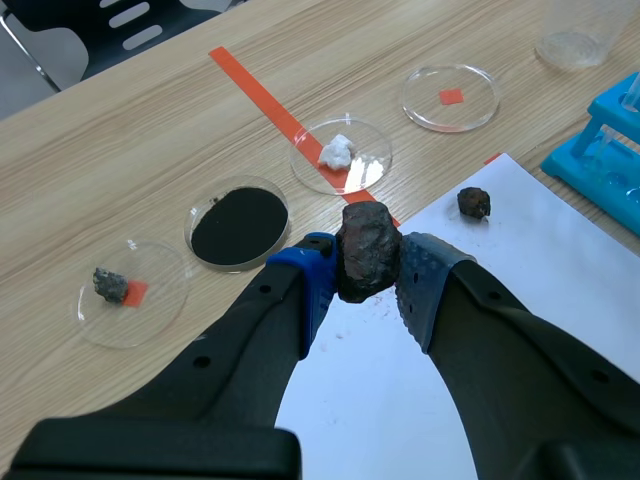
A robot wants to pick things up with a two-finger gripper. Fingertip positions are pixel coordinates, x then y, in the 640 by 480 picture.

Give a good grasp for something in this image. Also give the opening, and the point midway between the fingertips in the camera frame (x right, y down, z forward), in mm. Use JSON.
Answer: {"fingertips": [[306, 161], [365, 154]], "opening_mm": 53, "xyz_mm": [11, -79, 347]}

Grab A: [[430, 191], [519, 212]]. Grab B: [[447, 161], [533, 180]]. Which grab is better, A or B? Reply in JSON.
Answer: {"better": "A", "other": "misses"}

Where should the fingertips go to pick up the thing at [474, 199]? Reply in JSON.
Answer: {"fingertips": [[471, 237], [473, 178]]}

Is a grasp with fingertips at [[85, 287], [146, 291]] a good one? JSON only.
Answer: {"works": true}

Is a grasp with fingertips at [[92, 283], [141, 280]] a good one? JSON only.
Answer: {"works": true}

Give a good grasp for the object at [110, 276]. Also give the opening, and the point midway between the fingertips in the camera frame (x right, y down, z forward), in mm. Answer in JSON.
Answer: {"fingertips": [[93, 289], [137, 291]], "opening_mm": 38, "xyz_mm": [-161, 34, 301]}

